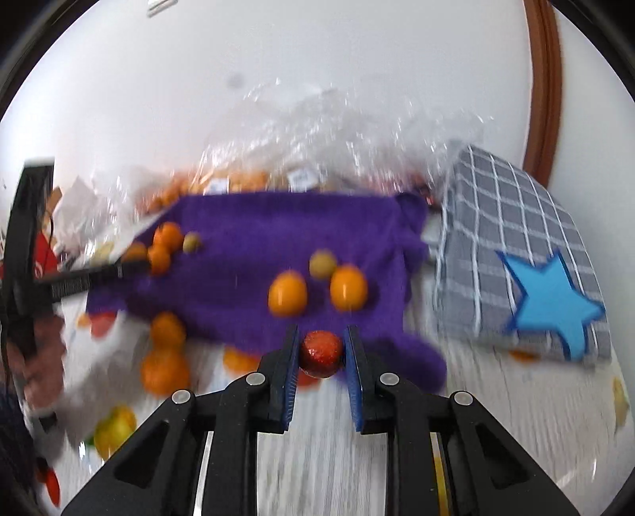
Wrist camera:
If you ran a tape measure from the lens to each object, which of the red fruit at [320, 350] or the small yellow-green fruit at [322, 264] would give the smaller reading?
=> the red fruit
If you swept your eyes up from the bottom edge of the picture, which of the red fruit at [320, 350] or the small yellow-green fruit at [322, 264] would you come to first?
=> the red fruit
